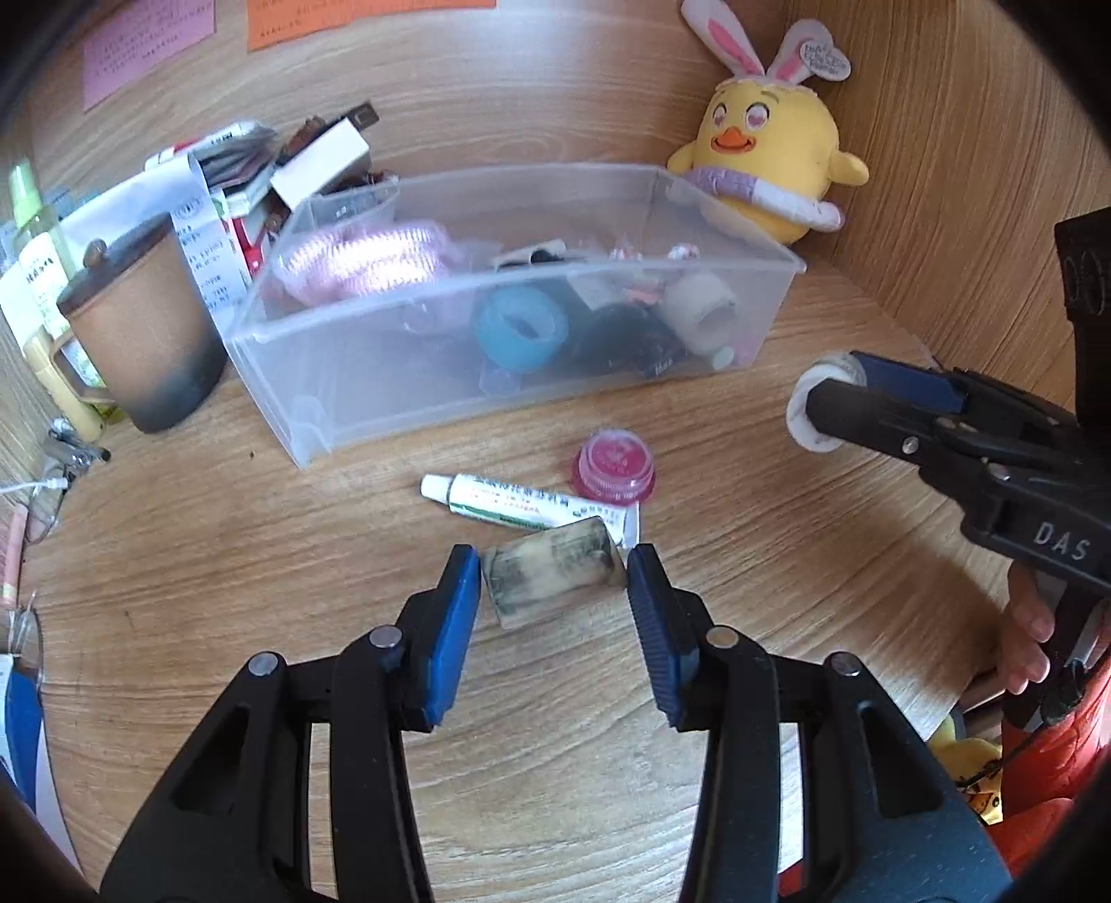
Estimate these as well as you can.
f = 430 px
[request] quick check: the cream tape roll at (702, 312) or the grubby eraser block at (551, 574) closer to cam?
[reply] grubby eraser block
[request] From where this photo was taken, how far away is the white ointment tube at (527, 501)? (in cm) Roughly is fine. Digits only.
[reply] 15
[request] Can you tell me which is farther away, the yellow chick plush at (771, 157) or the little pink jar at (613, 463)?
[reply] yellow chick plush
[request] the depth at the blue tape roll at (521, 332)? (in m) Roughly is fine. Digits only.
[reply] 0.16
